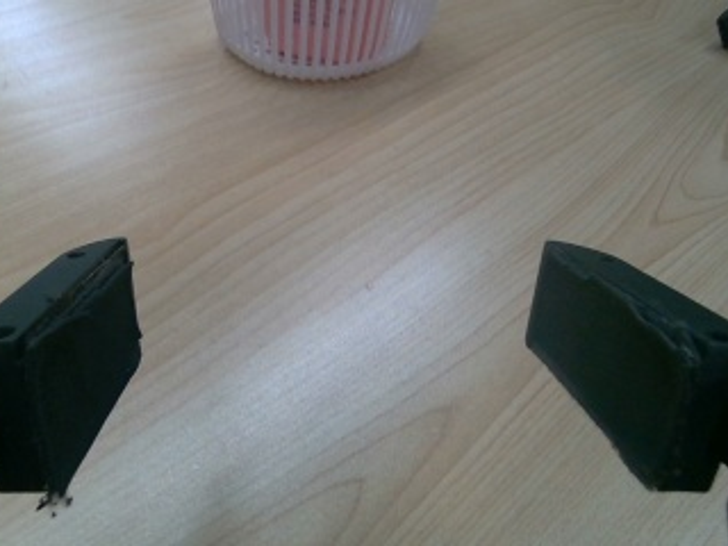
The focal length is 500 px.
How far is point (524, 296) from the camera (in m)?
0.196
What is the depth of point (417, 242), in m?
0.209
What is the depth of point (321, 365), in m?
0.175
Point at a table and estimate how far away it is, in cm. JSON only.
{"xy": [299, 283], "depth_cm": 19.5}
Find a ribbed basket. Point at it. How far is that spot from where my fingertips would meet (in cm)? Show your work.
Where the fingertips would meet: pixel (346, 282), depth ≈ 11.2 cm
Ribbed basket: pixel (326, 35), depth ≈ 24.3 cm
Ahead = object depth - fingertip depth = 24.3 - 11.2 = 13.1 cm
Right of the fingertips ≈ 0.2 cm
Down from the fingertips ≈ -11.9 cm
Distance = sqrt(ahead^2 + right^2 + down^2) = sqrt(13.1^2 + 0.2^2 + (-11.9)^2) = 17.7 cm
